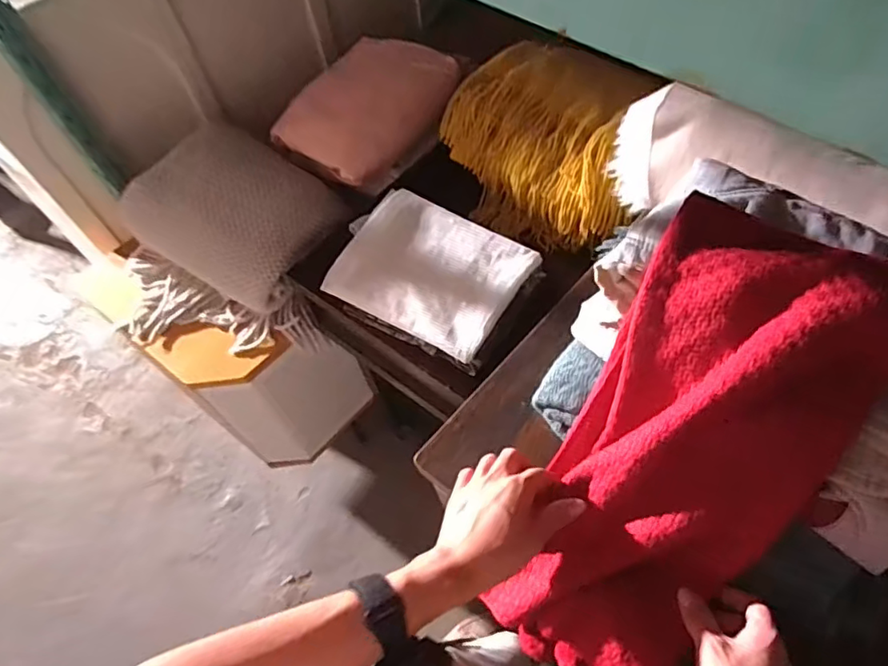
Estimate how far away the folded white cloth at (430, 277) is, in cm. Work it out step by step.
Endpoints: (354, 233), (505, 310)
Real size ~ 25.6 cm
Size in the image = sqrt((505 - 354)**2 + (310 - 233)**2) = 169 px
Focal length ~ 570 px
Distance = focal length * real size / size in the image = 570 * 25.6 / 169 = 86.3 cm
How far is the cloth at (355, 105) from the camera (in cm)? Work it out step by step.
Endpoints: (431, 47), (318, 169)
Real size ~ 35.0 cm
Size in the image = sqrt((431 - 318)**2 + (169 - 47)**2) = 166 px
Distance = focal length * real size / size in the image = 570 * 35.0 / 166 = 120.2 cm
